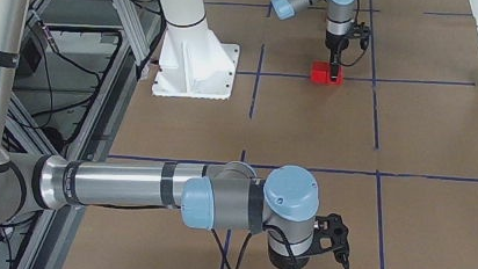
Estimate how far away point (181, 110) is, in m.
1.385
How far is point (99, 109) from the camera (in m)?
2.410
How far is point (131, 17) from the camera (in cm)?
130.9
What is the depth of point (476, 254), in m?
1.093
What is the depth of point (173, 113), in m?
1.382
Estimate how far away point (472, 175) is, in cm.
123.7
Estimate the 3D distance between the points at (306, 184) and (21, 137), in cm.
168.0
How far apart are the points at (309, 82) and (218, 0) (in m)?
0.600
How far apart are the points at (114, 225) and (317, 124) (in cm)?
65.8
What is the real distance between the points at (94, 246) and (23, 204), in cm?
43.2
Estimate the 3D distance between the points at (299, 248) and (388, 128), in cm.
78.2
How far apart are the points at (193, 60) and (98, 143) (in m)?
1.298
